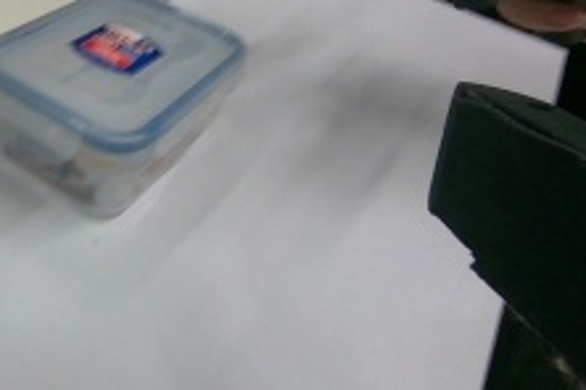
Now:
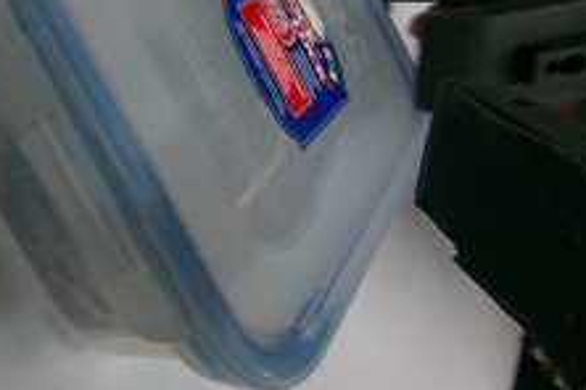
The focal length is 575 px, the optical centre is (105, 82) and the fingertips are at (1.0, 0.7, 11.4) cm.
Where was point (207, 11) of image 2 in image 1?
[64, 51]
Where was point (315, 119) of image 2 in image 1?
[137, 66]
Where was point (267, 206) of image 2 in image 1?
[114, 96]
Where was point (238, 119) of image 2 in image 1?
[88, 76]
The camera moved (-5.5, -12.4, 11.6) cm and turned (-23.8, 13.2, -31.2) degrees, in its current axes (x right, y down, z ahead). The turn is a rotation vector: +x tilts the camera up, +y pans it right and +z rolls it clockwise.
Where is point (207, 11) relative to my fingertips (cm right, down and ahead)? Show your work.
Same point in image 1: (64, 51)
Lens distortion: small
Corrected for the turn = (64, 51) rotated by (23.8, -13.2, 31.2) degrees = (15, -265)
Parallax in y = -265 - 11 = -276 px
Pixels from centre = -265 - 82 = -347 px
Depth = (focal length * move down - pixels from centre * move ahead) / parallax = (575 * (-12.4) - (-347) * 11.6) / (-276) = (-7130 - (-4025.2)) / (-276) = -3104.8 / (-276) = 11.2 cm
Right of the camera = (x - centre x) * depth / focal length = (207 - 105) * 11.2 / 575 = 2.0 cm
Down from the camera = (y - centre y) * depth / focal length = (11 - 82) * 11.2 / 575 = -1.4 cm
Offset = (right, down, depth) - fingertips = (2.0, -1.4, 11.2) - (1.0, 0.7, 11.4) = (1.0, -2.1, -0.2) cm
Would closing now pinch that exact spot? no
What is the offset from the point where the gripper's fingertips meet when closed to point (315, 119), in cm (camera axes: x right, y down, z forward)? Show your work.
Same point in image 1: (137, 66)
Lens distortion: small
Corrected for the turn = (137, 66) rotated by (23.8, -13.2, 31.2) degrees = (79, -197)
Parallax in y = -197 - 119 = -316 px
Pixels from centre = -197 - 82 = -279 px
Depth = (focal length * move down - pixels from centre * move ahead) / parallax = (575 * (-12.4) - (-279) * 11.6) / (-316) = (-7130 - (-3236.4)) / (-316) = -3893.6 / (-316) = 12.3 cm
Right of the camera = (x - centre x) * depth / focal length = (315 - 105) * 12.3 / 575 = 4.5 cm
Down from the camera = (y - centre y) * depth / focal length = (119 - 82) * 12.3 / 575 = 0.8 cm
Offset = (right, down, depth) - fingertips = (4.5, 0.8, 12.3) - (1.0, 0.7, 11.4) = (3.5, 0.1, 0.9) cm
Would closing now pinch that exact spot? maybe
